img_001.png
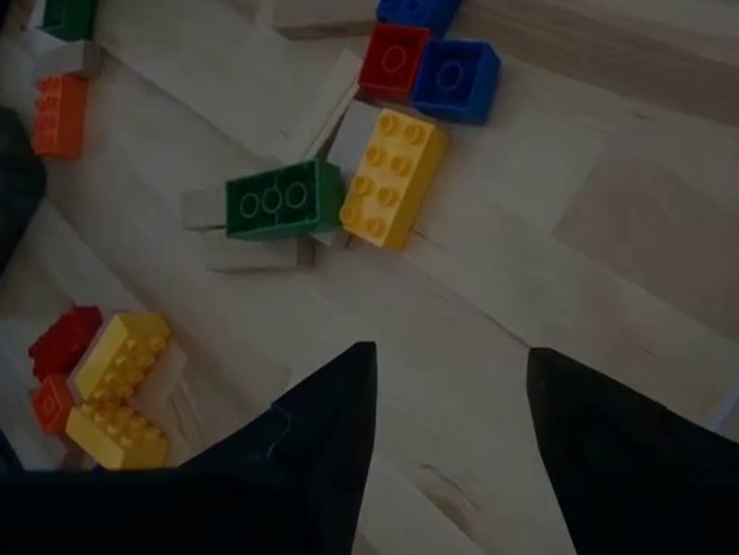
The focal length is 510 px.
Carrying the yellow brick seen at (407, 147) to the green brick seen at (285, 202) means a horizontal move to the left in the frame.
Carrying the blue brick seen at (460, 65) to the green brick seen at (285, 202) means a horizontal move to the left in the frame.
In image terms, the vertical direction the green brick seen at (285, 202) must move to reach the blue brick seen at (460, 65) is up.
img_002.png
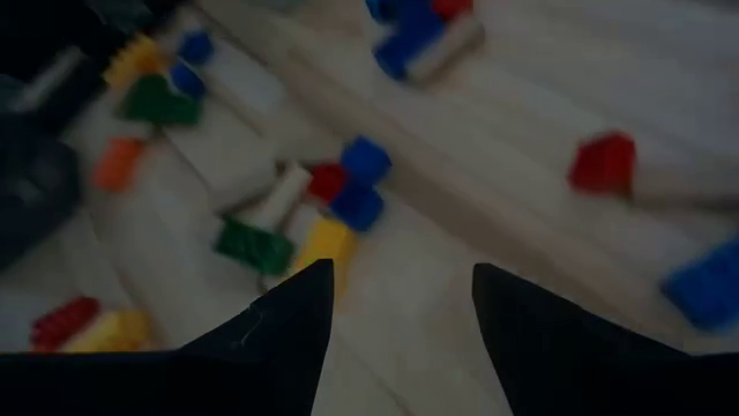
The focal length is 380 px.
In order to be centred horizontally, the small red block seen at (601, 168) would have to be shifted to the left.
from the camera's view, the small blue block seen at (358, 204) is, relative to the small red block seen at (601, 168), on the left.
